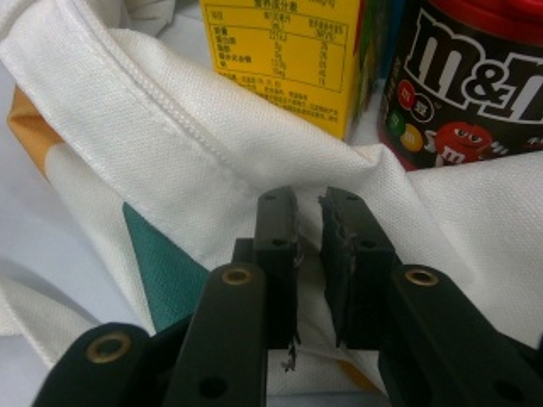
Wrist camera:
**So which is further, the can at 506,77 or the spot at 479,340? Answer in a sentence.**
The can at 506,77, it's more distant.

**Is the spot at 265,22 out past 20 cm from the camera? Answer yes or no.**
No.

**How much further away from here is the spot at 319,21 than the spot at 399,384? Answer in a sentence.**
My estimate is 3.2 cm.

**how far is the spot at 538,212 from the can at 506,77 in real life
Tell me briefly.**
Roughly 3.4 cm in a straight line.

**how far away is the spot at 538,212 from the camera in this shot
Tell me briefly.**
8.9 cm or so.

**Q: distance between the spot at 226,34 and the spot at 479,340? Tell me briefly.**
About 9.7 cm, straight-line.

